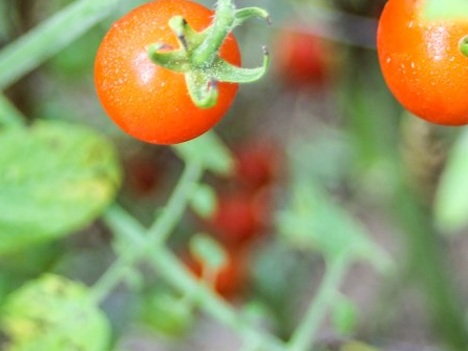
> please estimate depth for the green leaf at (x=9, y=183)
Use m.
That's 0.33 metres.
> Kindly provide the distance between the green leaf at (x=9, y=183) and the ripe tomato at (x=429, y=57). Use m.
Close to 0.12 metres.
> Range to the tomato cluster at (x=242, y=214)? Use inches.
About 19 inches from the camera.
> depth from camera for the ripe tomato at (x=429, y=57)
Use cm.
Maybe 24 centimetres.
